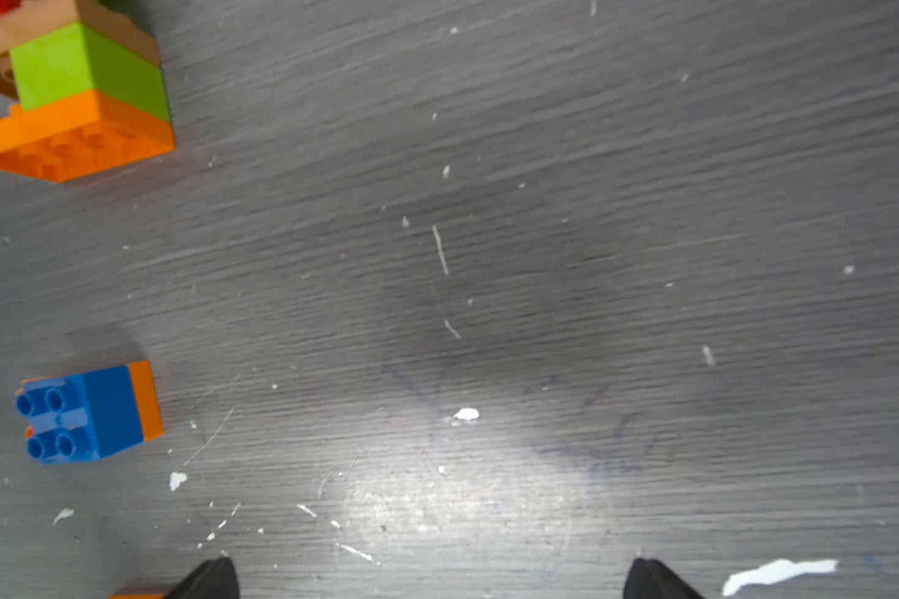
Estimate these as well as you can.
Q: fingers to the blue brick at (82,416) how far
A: roughly 15.7 centimetres
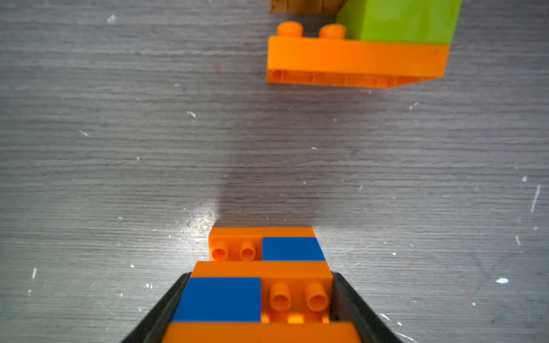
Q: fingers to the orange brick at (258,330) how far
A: roughly 3.3 centimetres
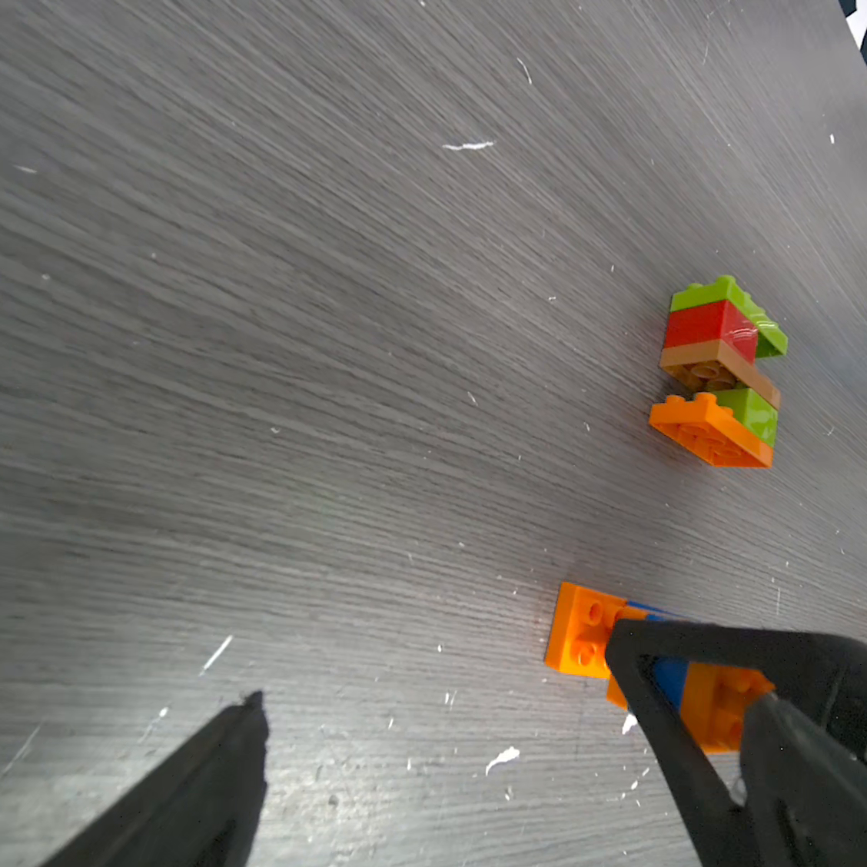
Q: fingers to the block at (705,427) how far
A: roughly 18.4 centimetres
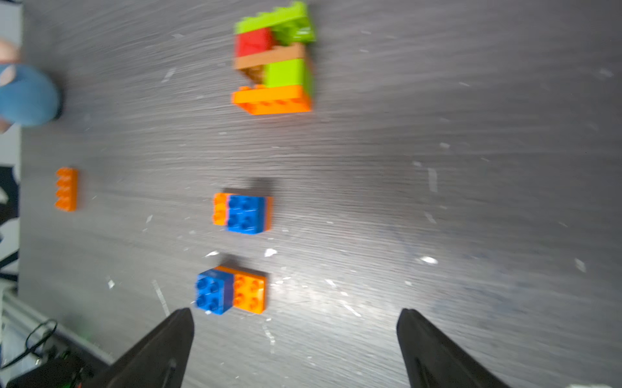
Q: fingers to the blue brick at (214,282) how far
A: roughly 14.6 centimetres
